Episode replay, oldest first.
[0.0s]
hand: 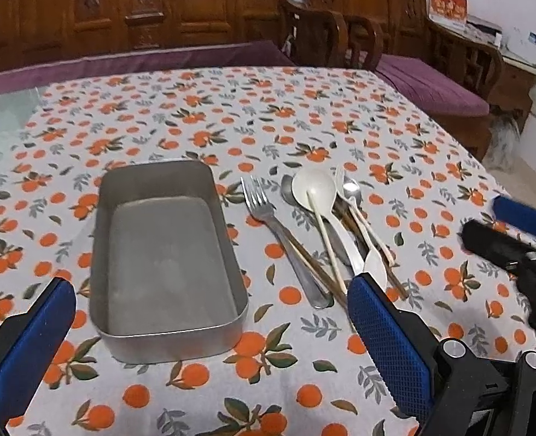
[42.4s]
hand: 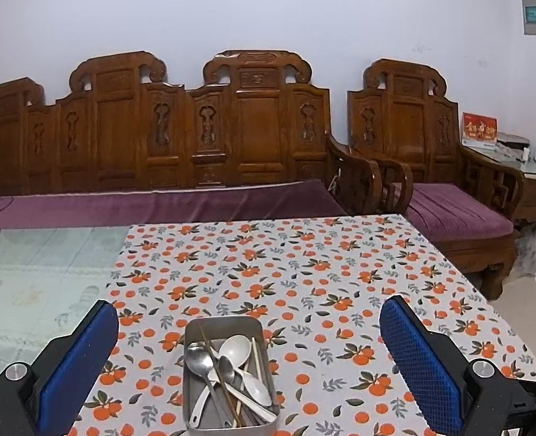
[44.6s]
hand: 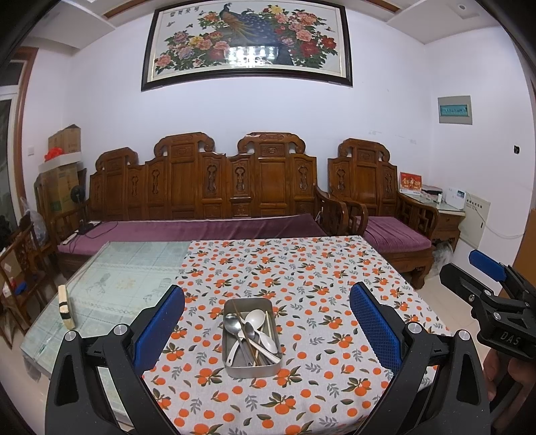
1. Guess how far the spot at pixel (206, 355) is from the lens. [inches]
15.6 inches
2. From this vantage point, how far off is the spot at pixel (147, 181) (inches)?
58.0 inches
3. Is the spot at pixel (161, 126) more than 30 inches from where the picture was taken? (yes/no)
yes
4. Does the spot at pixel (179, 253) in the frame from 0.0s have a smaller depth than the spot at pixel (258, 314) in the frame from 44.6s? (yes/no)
yes
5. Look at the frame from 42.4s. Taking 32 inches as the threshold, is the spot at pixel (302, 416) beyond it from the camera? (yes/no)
no
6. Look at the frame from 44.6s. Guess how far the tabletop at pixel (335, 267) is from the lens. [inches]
29.1 inches
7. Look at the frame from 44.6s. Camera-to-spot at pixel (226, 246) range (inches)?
35.3 inches
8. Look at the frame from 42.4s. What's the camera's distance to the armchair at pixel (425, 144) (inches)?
63.8 inches
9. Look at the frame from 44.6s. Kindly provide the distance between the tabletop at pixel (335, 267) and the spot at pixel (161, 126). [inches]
64.5 inches
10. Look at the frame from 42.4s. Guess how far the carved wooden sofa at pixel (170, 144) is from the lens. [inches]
58.4 inches
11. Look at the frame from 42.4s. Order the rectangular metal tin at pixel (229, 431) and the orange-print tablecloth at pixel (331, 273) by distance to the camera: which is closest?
the rectangular metal tin
